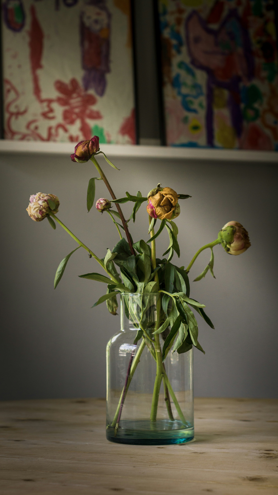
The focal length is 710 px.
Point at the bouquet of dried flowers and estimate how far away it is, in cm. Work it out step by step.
Location: (145, 272)
Edges: (91, 140), (184, 420)
Size in the image = √((184 − 91)² + (420 − 140)²) = 295 px
True size ≈ 41.6 cm
Distance = focal length × true size / size in the image = 710 × 41.6 / 295 = 100.1 cm
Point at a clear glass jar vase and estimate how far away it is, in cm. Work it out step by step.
Location: (147, 379)
Edges: (137, 294), (155, 444)
Size in the image = √((155 − 137)² + (444 − 294)²) = 151 px
True size ≈ 21.2 cm
Distance = focal length × true size / size in the image = 710 × 21.2 / 151 = 99.7 cm
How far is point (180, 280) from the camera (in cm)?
100.5
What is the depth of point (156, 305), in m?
0.992
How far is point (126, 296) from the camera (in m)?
1.007
